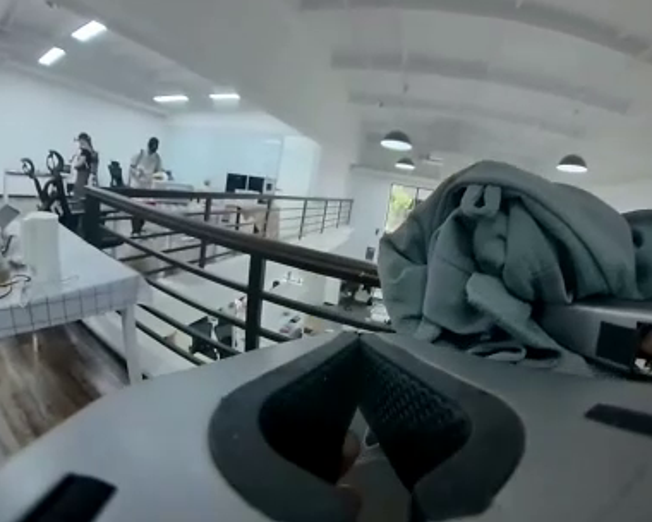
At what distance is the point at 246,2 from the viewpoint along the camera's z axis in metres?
1.88

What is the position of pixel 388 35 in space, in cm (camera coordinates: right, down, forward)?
(86.4, -329.3, 282.7)

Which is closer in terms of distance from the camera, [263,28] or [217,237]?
[217,237]

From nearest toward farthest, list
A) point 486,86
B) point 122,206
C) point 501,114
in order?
point 122,206, point 486,86, point 501,114

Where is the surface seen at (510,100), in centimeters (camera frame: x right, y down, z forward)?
(350.4, -294.1, 355.3)

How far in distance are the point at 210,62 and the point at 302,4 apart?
5.736ft

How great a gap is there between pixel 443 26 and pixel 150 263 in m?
4.52

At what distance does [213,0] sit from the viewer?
1570 mm

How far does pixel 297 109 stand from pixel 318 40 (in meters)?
1.24

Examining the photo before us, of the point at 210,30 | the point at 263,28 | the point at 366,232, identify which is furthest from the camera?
the point at 366,232

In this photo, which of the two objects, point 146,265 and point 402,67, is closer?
point 146,265

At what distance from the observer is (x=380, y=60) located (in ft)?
11.75

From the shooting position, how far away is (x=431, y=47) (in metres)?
2.88

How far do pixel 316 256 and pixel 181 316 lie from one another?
2.66m

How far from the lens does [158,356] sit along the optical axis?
1532 millimetres

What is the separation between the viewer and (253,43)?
2284mm

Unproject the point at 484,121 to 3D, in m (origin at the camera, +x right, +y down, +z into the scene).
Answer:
(3.380, -2.892, 4.348)

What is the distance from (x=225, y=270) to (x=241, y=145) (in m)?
3.12

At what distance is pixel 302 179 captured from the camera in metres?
5.08

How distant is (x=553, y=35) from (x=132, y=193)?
4.99 metres

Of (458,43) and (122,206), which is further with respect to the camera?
(458,43)

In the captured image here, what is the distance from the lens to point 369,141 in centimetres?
615.2

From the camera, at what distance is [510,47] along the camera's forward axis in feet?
7.49
